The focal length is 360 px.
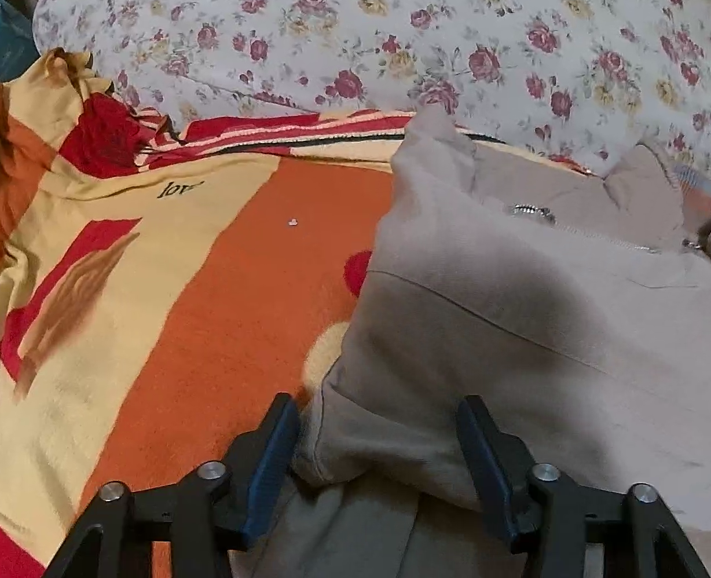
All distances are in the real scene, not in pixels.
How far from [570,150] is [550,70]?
6.9cm

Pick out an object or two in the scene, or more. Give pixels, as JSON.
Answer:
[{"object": "beige jacket", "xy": [583, 340]}]

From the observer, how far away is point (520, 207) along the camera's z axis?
0.624 ft

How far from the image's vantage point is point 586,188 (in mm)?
206

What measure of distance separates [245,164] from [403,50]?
15.6 centimetres

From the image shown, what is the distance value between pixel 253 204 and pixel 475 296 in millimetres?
159

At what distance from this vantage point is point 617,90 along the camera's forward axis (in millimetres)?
198

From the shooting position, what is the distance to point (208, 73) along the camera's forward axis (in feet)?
0.926

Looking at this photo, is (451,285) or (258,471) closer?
(258,471)

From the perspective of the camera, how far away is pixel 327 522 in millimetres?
99

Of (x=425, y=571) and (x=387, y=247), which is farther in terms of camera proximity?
(x=387, y=247)

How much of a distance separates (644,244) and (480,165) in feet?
0.397

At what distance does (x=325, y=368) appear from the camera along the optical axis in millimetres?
140

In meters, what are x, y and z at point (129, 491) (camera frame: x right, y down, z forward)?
(-0.056, 0.047, 0.063)

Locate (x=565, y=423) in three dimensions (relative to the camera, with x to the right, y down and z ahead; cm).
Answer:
(7.2, 4.5, 10.1)

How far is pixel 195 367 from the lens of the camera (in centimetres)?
14.1

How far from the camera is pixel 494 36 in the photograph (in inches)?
8.44
